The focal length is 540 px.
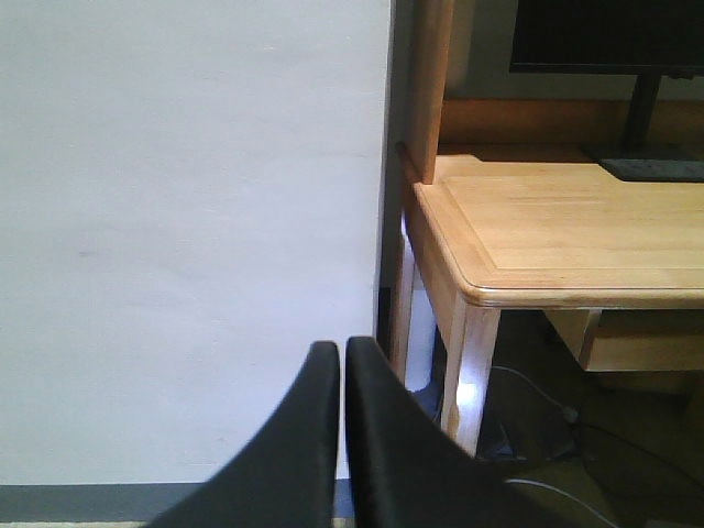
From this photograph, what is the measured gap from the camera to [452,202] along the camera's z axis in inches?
29.54

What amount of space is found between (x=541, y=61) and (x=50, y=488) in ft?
3.762

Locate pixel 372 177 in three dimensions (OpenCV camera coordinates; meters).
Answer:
(0.047, -0.093, 0.799)

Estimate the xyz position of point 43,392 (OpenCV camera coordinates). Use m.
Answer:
(-0.509, 0.260, 0.942)

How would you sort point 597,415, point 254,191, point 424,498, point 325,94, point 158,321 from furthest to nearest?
point 597,415
point 158,321
point 254,191
point 325,94
point 424,498

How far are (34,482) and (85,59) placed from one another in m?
0.803

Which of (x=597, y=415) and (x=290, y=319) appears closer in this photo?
(x=290, y=319)

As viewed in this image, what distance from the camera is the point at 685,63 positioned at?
809 mm

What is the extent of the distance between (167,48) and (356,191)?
1.049 ft

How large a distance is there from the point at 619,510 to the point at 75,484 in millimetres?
1109

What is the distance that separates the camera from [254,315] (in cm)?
89.7

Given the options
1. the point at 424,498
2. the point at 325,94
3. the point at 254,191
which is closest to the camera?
the point at 424,498

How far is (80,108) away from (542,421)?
1.249 m

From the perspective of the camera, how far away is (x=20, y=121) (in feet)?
2.437

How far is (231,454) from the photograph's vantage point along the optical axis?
3.362ft

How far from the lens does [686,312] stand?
0.593 meters

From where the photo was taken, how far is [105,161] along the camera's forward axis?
77.2 centimetres

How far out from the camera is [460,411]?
65.0 cm

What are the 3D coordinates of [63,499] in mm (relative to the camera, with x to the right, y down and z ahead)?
(-532, 498, 1054)

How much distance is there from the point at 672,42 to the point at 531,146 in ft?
0.868

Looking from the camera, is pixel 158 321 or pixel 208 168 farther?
pixel 158 321

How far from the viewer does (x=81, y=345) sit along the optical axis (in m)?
0.906

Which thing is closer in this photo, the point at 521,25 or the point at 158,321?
the point at 521,25
